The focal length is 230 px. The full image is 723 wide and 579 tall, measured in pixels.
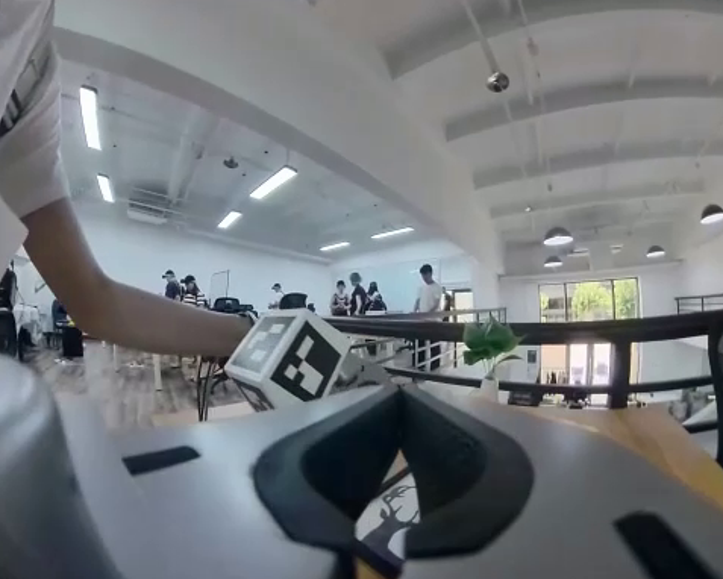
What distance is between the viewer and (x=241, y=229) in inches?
215.01

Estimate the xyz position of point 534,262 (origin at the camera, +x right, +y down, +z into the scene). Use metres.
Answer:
(4.310, -0.625, 4.709)

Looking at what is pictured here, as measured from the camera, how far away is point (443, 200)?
9.354 ft

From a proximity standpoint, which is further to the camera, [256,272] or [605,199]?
[256,272]

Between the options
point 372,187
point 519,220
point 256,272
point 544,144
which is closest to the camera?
point 372,187

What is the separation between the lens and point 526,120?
80.49 inches

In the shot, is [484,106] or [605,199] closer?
[484,106]

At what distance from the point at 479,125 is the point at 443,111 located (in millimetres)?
560

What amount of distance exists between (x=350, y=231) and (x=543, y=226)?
5007mm

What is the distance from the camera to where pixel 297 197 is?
467.1 cm

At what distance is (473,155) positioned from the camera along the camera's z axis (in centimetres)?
310.5

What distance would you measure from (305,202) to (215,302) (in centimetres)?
313.3

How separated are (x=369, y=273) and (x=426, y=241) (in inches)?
68.06

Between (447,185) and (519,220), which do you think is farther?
(519,220)

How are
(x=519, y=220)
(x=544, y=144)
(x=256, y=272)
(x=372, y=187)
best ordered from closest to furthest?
(x=372, y=187) < (x=544, y=144) < (x=519, y=220) < (x=256, y=272)

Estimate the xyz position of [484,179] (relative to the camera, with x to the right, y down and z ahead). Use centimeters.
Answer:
(223.8, -205.2, 356.4)

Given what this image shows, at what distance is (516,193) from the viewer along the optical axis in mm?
3664

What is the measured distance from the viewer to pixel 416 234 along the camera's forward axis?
5439mm

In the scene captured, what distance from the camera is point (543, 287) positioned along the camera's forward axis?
4.539 meters

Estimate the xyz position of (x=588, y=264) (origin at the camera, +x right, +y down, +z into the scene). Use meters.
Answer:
(5.459, -0.528, 3.885)

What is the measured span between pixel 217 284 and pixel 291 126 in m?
4.087

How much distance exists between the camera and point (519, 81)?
1.647 meters

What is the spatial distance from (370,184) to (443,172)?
5.257ft
